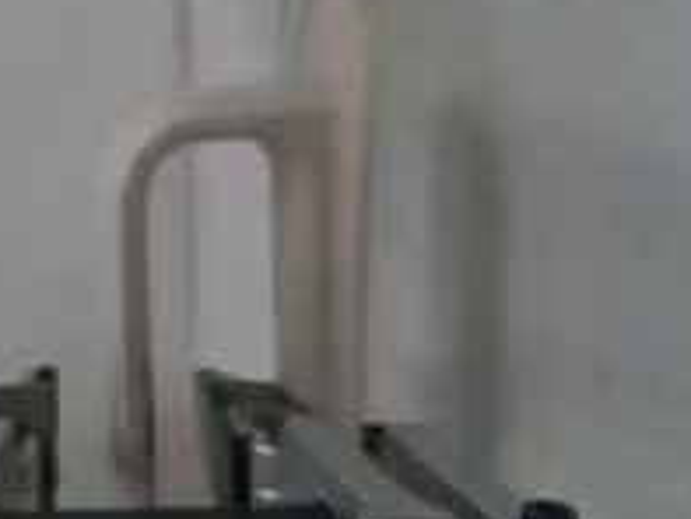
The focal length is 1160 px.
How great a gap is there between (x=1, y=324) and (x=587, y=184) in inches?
17.05

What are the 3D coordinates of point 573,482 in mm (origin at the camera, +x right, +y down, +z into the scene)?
(35, 35, 204)

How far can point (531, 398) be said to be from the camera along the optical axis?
215 mm

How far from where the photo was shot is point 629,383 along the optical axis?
0.184 meters

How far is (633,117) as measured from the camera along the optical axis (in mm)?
174

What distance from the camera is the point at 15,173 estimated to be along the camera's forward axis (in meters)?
0.545

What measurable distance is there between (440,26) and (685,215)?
0.089 metres

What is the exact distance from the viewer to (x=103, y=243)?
567mm

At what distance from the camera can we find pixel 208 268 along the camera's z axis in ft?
1.775

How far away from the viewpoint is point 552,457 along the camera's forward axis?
21.0 centimetres

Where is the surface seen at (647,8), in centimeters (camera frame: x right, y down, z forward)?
(4.0, -3.4, 16.7)

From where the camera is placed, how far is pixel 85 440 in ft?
1.945

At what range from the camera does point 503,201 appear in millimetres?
217

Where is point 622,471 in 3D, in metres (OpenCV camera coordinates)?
(0.039, 0.030, 0.188)
